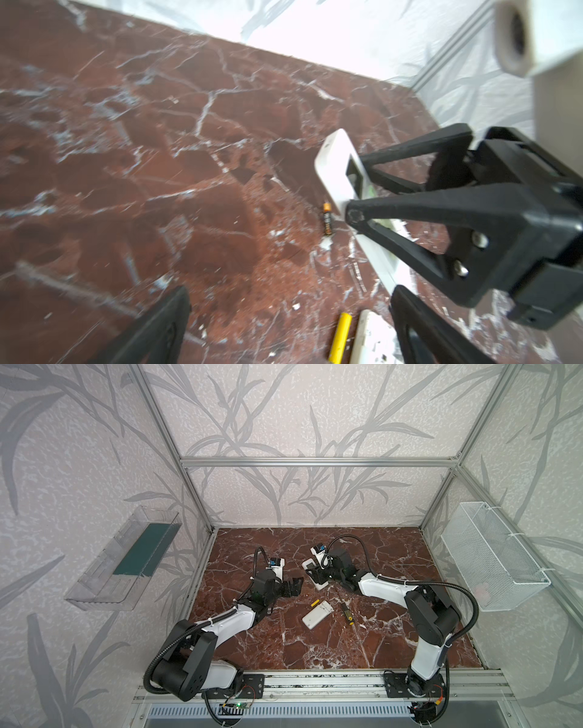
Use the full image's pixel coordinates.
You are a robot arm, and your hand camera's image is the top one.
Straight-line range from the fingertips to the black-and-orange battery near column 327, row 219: 18.2 cm.
